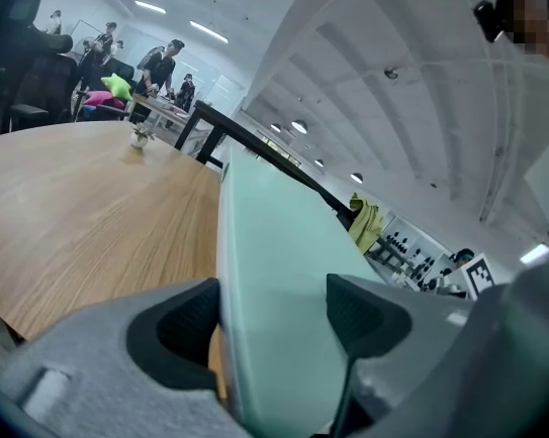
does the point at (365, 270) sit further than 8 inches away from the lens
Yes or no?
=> no
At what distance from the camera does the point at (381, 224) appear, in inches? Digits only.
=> 43.0
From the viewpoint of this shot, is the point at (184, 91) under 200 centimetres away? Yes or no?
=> no
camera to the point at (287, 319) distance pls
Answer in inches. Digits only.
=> 3.0
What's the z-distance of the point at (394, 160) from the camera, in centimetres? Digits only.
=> 438.5
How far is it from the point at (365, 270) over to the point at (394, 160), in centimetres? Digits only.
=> 634.5
